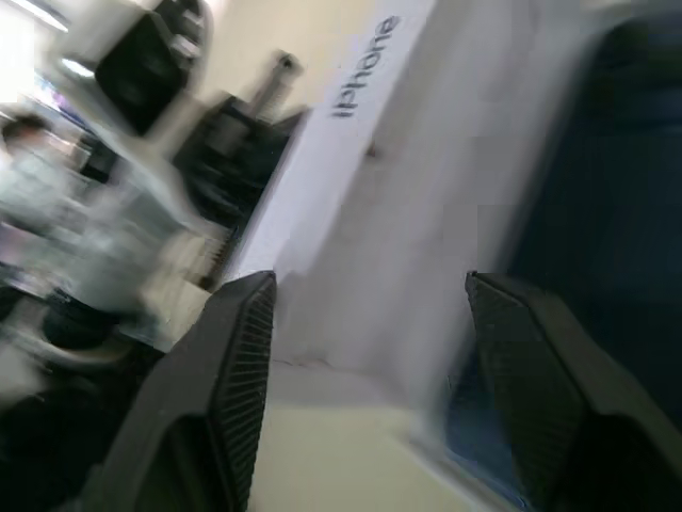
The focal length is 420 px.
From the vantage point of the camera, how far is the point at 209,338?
6.7 centimetres

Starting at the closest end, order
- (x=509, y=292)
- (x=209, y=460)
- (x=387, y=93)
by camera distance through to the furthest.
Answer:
(x=209, y=460) < (x=509, y=292) < (x=387, y=93)

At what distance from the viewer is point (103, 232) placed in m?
0.259

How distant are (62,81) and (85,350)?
0.228m

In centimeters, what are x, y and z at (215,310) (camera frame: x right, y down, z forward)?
(-2.1, 1.0, 7.4)

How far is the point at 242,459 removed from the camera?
0.068 meters

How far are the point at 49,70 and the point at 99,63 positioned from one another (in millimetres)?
20

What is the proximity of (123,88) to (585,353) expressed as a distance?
6.71 inches

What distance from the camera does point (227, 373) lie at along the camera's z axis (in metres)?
0.061

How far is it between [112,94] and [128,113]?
0.43 inches

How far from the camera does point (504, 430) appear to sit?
0.077 metres

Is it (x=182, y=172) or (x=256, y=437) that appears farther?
(x=182, y=172)

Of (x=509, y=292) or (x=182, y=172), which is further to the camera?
(x=182, y=172)

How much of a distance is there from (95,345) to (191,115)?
0.217 metres

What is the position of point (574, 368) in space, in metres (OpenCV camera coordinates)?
(0.035, 0.017, 0.061)

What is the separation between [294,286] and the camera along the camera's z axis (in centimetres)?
10.4

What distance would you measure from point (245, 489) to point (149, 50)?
0.522 ft

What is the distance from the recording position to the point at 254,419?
0.074 metres

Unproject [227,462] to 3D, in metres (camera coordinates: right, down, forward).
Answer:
(-0.016, 0.030, 0.061)

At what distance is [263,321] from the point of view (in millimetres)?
83

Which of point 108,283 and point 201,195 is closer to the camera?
point 201,195

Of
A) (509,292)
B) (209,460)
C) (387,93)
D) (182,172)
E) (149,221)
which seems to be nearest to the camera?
(209,460)

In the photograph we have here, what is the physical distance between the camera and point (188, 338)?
0.069 metres
